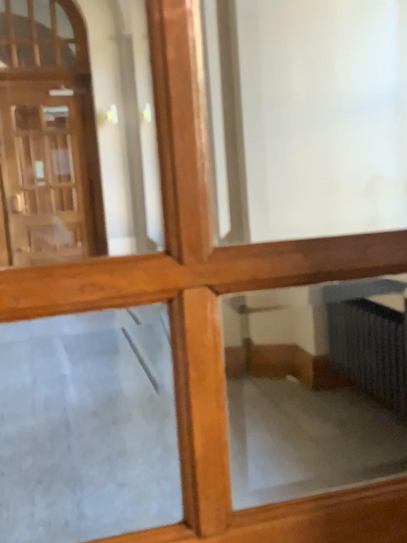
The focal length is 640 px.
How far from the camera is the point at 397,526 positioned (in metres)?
0.98

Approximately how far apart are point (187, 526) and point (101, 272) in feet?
1.25

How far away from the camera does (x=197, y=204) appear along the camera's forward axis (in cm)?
83

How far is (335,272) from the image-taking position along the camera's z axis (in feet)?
2.93

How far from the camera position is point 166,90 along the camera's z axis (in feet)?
2.60

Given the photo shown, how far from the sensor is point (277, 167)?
14.8 feet

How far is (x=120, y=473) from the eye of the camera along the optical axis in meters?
3.38

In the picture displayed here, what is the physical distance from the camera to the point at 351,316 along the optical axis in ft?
12.7

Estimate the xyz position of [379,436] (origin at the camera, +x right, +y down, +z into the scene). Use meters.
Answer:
(0.97, 0.90, 3.56)

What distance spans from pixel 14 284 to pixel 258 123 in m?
3.88

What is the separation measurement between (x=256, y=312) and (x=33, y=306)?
402 cm

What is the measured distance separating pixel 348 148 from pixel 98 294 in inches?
151

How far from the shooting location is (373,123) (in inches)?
171

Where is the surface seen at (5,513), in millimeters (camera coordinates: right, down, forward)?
(-935, 1143, 3142)

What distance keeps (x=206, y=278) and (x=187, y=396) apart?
16 centimetres

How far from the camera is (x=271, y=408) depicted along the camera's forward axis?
4.05 metres

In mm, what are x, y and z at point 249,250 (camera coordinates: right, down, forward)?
(63, -28, 884)

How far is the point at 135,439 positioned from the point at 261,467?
792mm
